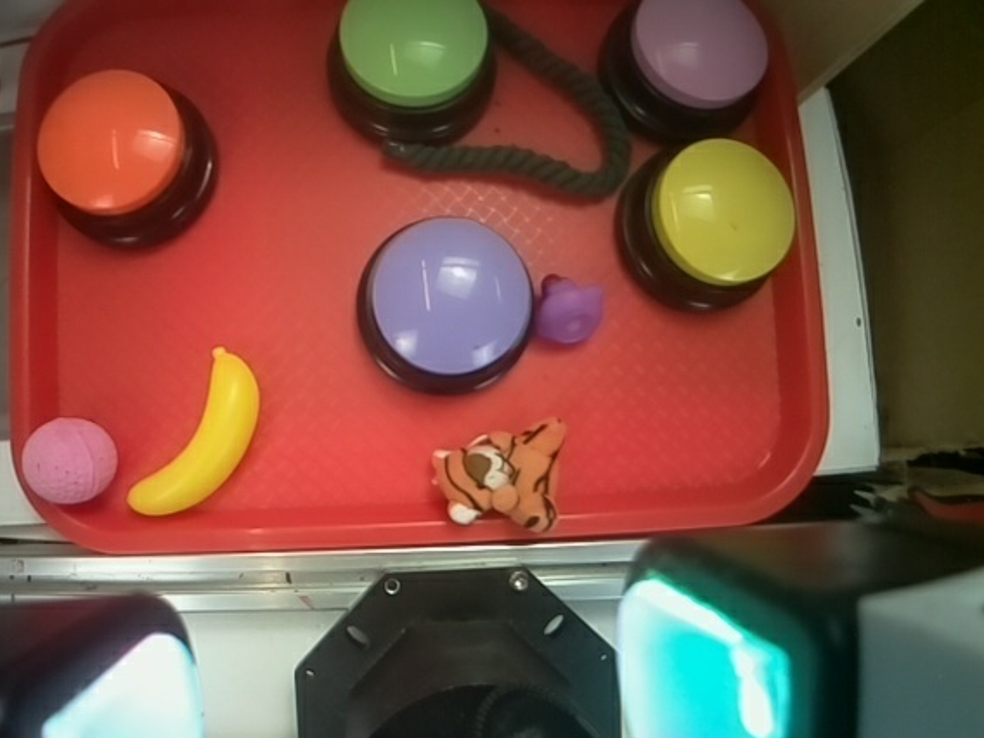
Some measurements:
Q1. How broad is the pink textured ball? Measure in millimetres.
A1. 41 millimeters

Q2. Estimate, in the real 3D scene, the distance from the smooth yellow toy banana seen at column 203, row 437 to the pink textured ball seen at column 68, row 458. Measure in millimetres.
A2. 59 millimeters

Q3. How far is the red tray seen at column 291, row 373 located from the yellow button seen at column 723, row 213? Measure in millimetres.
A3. 225 millimeters

